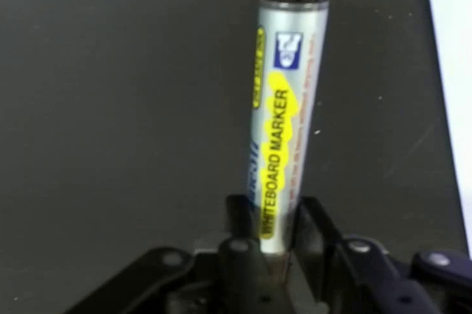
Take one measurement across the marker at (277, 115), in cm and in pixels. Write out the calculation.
Actual size ≈ 1.7 cm
Opposite edges: (252, 112), (310, 119)
Size in pixels = √((310 - 252)² + (119 - 112)²) = 58 px
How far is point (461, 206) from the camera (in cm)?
21.6
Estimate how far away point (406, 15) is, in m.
0.176
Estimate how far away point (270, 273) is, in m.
0.109
